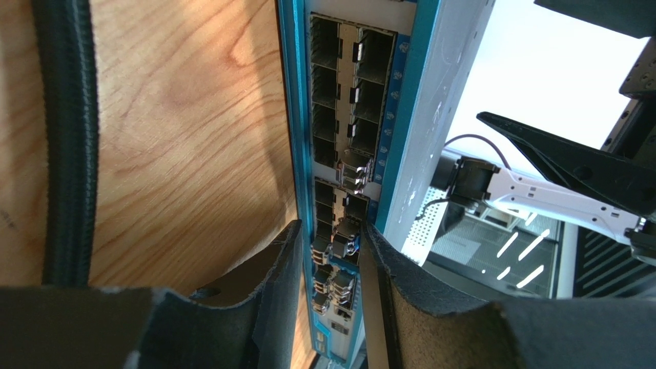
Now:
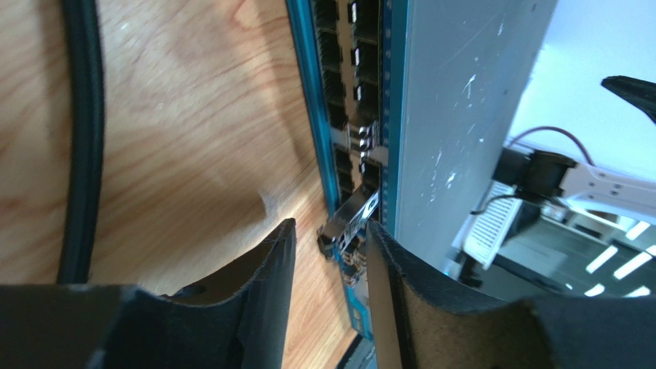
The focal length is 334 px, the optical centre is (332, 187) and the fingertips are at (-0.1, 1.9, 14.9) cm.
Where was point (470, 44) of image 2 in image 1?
[445, 76]
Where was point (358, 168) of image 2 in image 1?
[342, 202]
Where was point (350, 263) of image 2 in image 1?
[323, 292]
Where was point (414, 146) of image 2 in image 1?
[402, 179]
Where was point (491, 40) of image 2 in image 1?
[454, 69]
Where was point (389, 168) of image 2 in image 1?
[380, 203]
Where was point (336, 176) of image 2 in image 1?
[314, 209]
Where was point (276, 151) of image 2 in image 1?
[260, 192]
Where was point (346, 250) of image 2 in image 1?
[318, 280]
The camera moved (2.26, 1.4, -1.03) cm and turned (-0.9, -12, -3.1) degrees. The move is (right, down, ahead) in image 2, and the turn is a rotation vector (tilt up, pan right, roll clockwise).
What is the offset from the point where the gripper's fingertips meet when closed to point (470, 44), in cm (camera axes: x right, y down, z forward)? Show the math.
In image 1: (445, 76)
Lens distortion: small
With the camera's turn undone = (445, 76) rotated by (0.9, 12, 3.1) degrees = (538, 67)
Disparity in x = 538 − 470 = 68 px
Pixels from centre = 538 − 332 = 206 px
Depth = (focal length × move right − pixels from centre × move ahead) / disparity = (334 × 2.26 − 206 × (-1.03)) / 68 = (754.84 − (-212.18)) / 68 = 967.02 / 68 = 14.2 cm
Right of the camera = (x − centre x) × depth / focal length = (470 − 332) × 14.2 / 334 = 5.9 cm
Down from the camera = (y − centre y) × depth / focal length = (44 − 187) × 14.2 / 334 = -6.1 cm
Offset = (right, down, depth) − fingertips = (5.9, -6.1, 14.2) − (-0.1, 1.9, 14.9) = (6.0, -8.0, -0.7) cm
Is that point where the fingertips would close? no
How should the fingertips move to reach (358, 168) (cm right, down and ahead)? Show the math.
In image 1: (342, 202)
Lens distortion: small
With the camera's turn undone = (342, 202) rotated by (0.9, 12, 3.1) degrees = (413, 200)
Disparity in x = 413 − 358 = 55 px
Pixels from centre = 413 − 332 = 81 px
Depth = (focal length × move right − pixels from centre × move ahead) / disparity = (334 × 2.26 − 81 × (-1.03)) / 55 = (754.84 − (-83.43)) / 55 = 838.27 / 55 = 15.2 cm
Right of the camera = (x − centre x) × depth / focal length = (358 − 332) × 15.2 / 334 = 1.2 cm
Down from the camera = (y − centre y) × depth / focal length = (168 − 187) × 15.2 / 334 = -0.9 cm
Offset = (right, down, depth) − fingertips = (1.2, -0.9, 15.2) − (-0.1, 1.9, 14.9) = (1.3, -2.8, 0.3) cm
Is that point where the fingertips would close? no
